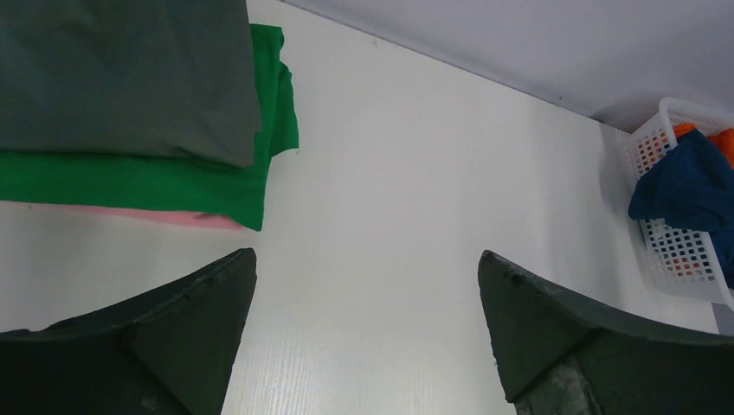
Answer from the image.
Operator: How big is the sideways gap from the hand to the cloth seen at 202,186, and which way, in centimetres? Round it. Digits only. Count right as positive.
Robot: -14
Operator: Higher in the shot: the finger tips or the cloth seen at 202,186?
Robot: the cloth seen at 202,186
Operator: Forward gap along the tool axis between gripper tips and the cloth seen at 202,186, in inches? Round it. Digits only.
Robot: 6
